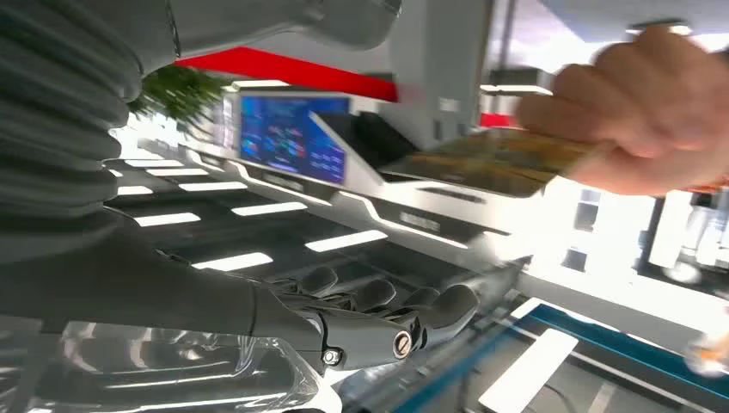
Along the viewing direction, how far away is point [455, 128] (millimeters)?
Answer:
I'd estimate 941 millimeters.
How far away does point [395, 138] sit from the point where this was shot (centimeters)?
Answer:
Close to 88.4 centimeters.
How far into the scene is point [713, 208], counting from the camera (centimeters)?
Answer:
138.8 centimeters, roughly.
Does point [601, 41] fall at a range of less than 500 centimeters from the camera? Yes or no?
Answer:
Yes.
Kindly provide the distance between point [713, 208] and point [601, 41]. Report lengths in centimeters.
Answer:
Best guess: 273.7 centimeters.
